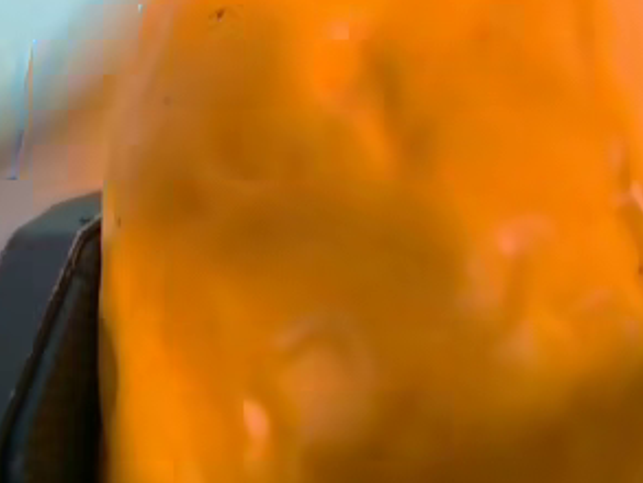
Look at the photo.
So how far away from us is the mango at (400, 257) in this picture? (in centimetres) I'd estimate 6.4 cm.
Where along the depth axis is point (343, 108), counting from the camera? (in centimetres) 6.6 cm or so.
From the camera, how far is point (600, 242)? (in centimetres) 6.6 cm.
